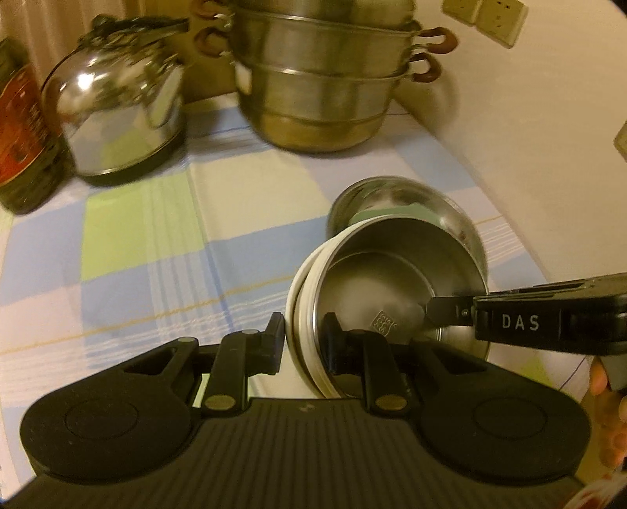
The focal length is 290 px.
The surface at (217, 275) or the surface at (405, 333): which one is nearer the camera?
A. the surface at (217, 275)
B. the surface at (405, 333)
B. the surface at (405, 333)
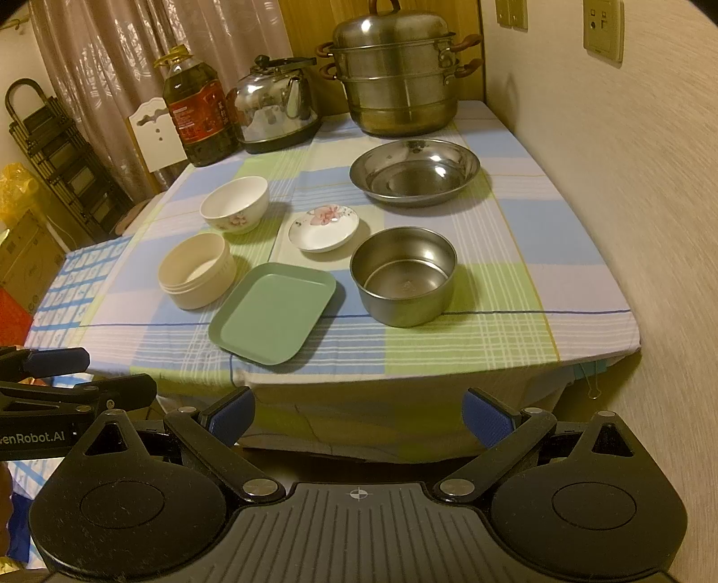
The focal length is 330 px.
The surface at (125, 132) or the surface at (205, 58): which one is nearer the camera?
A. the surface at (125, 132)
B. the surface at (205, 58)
B. the surface at (205, 58)
